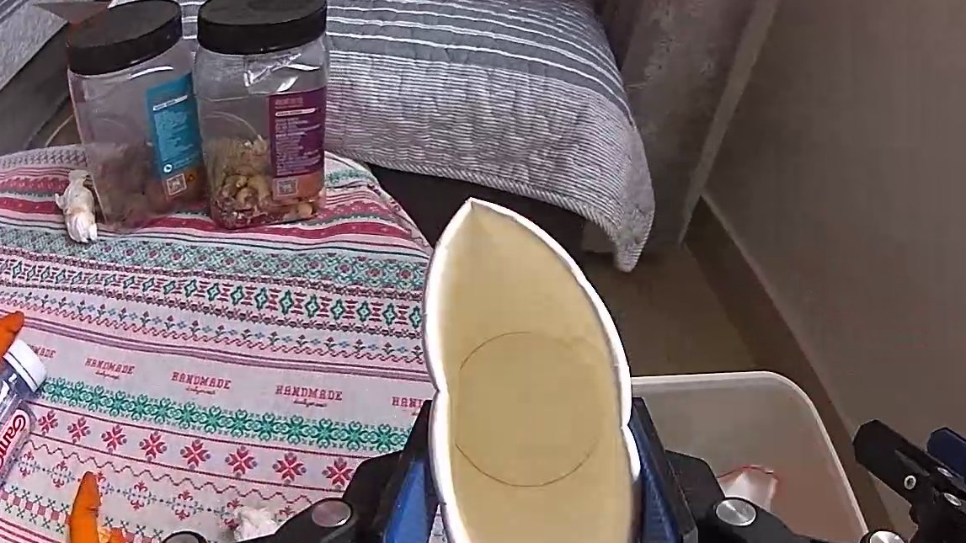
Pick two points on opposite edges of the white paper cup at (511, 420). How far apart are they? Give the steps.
True size ~ 4.2 cm
Edges: (430, 428), (631, 410)
Apparent size = sqrt((631 - 430)**2 + (428 - 410)**2) = 202 px
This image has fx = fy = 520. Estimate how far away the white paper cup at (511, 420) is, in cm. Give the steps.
Distance = focal length * true size / apparent size = 520 * 4.2 / 202 = 10.8 cm
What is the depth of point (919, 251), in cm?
52.4
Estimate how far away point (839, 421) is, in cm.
63.0
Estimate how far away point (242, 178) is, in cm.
33.3
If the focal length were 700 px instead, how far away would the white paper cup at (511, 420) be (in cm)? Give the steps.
Distance = focal length * true size / apparent size = 700 * 4.2 / 202 = 14.6 cm
